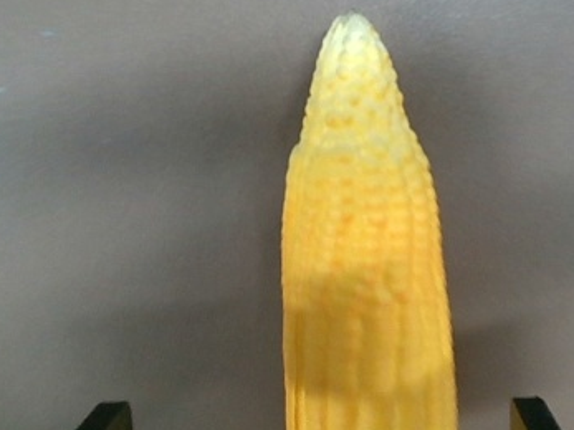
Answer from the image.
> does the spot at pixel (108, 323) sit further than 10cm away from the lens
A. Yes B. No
A.
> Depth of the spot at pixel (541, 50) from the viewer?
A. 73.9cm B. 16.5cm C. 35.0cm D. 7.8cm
B.
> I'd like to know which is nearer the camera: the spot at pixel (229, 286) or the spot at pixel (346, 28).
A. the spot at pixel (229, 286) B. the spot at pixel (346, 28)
B.
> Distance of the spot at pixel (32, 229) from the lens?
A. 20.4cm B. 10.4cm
A.
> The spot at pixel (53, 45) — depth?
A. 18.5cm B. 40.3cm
A.
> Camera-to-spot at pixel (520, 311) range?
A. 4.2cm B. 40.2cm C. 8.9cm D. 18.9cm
D.
